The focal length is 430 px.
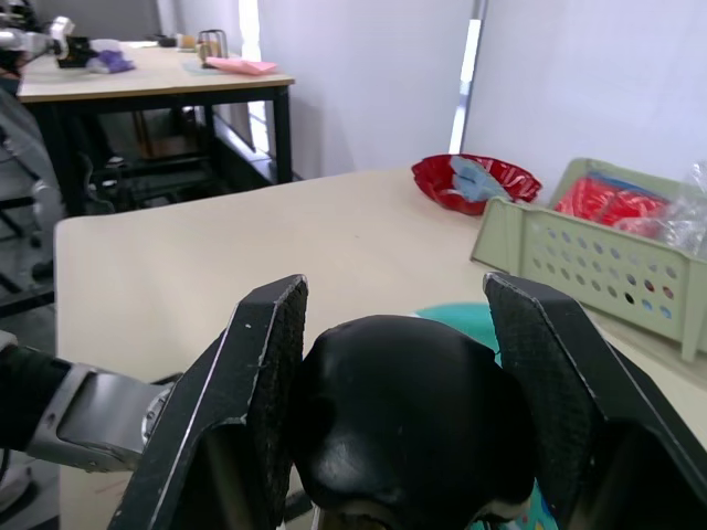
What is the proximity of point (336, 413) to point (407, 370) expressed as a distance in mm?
14

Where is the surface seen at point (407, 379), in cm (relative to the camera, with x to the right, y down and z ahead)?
(0.9, 2.0, 7.2)

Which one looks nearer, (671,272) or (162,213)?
(671,272)

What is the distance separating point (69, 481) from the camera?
1.115ft

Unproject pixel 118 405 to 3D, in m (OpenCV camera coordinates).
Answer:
(-0.154, 0.095, 0.280)

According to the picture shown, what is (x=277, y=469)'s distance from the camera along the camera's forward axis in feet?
0.222

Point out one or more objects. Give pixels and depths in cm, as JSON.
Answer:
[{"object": "black handle", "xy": [404, 426], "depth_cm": 6.7}]

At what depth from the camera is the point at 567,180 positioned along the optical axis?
0.695 metres

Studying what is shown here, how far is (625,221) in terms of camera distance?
50.9 cm

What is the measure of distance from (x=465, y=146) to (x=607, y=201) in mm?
463

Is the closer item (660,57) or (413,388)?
(413,388)

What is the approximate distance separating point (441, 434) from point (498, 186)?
73.4cm

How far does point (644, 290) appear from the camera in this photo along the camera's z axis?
18.34 inches

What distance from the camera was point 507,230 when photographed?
556 mm

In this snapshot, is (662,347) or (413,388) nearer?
(413,388)

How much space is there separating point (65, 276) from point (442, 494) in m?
0.648

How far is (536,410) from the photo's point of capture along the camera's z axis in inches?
2.84

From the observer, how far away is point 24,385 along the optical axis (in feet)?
0.871
